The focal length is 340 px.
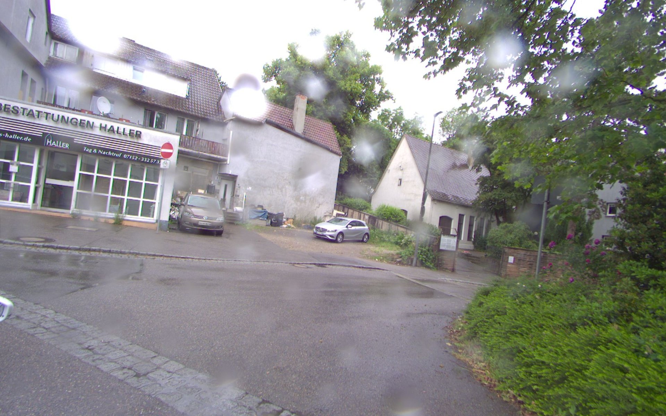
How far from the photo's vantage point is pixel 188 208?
14907 mm

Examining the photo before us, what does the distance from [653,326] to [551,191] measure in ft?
10.6

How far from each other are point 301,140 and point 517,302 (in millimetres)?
23919

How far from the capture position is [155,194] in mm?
13483

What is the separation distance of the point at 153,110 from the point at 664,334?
25.9m

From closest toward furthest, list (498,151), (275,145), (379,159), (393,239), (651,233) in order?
1. (651,233)
2. (498,151)
3. (393,239)
4. (275,145)
5. (379,159)

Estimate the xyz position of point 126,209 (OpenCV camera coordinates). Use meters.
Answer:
(-7.95, -0.27, 13.08)

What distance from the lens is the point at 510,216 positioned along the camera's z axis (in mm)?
29678

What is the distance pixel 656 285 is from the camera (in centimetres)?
382

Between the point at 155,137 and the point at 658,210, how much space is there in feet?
48.7

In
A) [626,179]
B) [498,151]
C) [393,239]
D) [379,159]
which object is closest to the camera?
[626,179]

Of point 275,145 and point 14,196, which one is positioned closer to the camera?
point 14,196

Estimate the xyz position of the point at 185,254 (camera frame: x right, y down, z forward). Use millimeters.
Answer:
(-4103, 991, 9403)

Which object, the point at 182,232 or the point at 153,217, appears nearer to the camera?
the point at 153,217

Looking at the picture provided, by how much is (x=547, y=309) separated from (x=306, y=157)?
24.2 meters

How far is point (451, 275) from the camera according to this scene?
17382 millimetres

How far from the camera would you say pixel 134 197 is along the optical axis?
13697mm

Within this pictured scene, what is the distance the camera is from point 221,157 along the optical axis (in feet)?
79.1

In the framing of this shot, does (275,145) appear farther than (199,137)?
Yes

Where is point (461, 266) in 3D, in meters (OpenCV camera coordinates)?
(8.33, 3.11, 22.38)

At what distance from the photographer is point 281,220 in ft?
84.8

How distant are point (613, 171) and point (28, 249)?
10.6 metres

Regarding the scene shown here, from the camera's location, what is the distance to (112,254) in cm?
788
